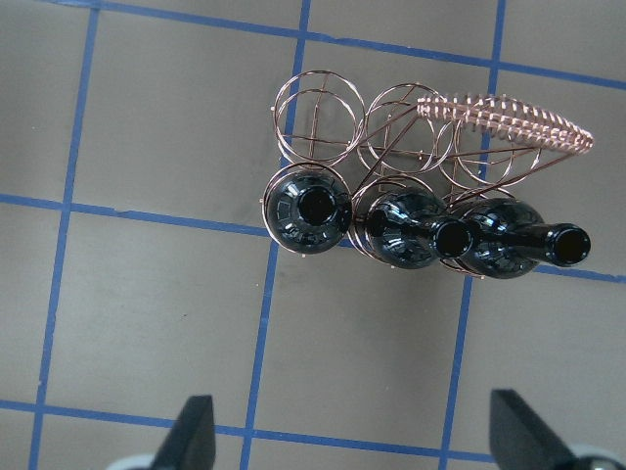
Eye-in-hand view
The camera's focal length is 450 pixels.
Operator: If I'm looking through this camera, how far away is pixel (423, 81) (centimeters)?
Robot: Pixel (423, 81) lies at roughly 54.7cm from the camera.
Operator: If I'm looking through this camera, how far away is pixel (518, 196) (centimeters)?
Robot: Pixel (518, 196) lies at roughly 55.3cm from the camera.
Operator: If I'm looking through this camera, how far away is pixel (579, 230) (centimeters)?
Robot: Pixel (579, 230) lies at roughly 29.5cm from the camera.
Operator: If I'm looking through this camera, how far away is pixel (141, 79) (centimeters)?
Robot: Pixel (141, 79) lies at roughly 53.0cm from the camera.
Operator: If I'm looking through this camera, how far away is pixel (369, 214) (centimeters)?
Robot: Pixel (369, 214) lies at roughly 40.8cm from the camera.
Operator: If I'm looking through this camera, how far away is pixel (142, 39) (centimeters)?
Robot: Pixel (142, 39) lies at roughly 53.0cm from the camera.
